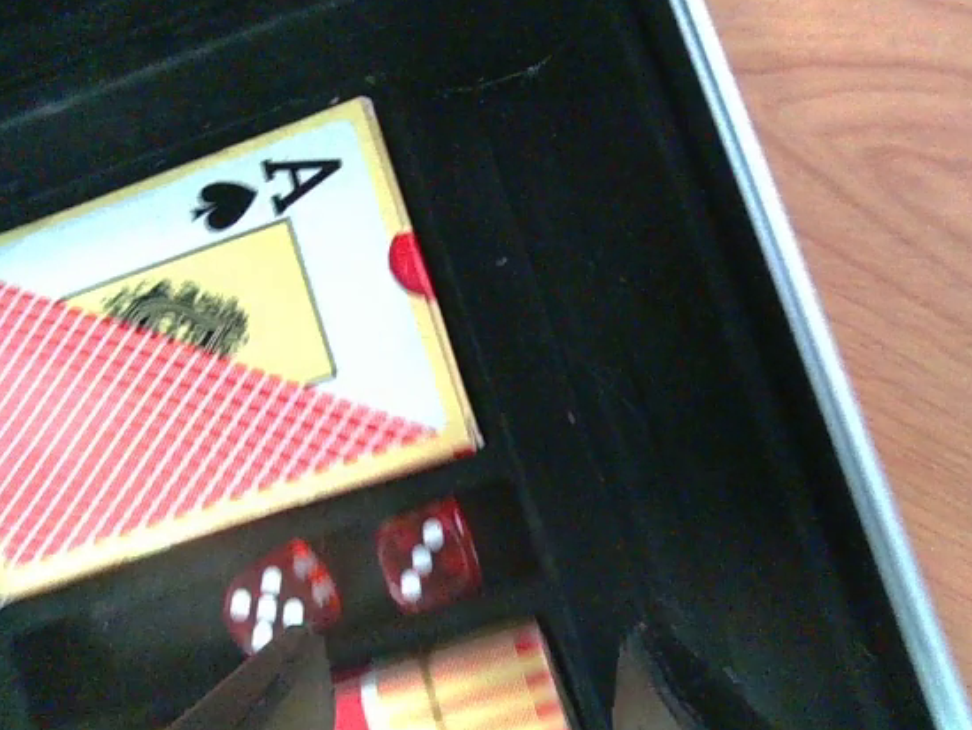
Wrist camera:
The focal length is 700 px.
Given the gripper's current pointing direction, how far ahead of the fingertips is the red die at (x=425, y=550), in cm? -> 3.0 cm
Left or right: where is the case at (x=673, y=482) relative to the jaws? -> Right
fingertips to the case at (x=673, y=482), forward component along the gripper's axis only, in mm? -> 42 mm
